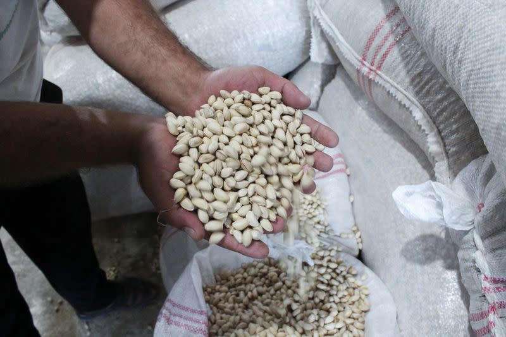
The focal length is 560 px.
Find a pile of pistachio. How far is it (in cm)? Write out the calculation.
Pixel: (241, 162)
Edge pixels: (210, 241), (276, 91)
Apparent span = sqrt((276 - 210)^2 + (241 - 91)^2) = 164 px
True span: about 19.0 cm
Depth = focal length * true span / apparent span = 560 * 19.0 / 164 = 64.9 cm
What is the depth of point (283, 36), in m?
0.917
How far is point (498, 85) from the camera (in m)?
0.524
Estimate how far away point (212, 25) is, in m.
0.912
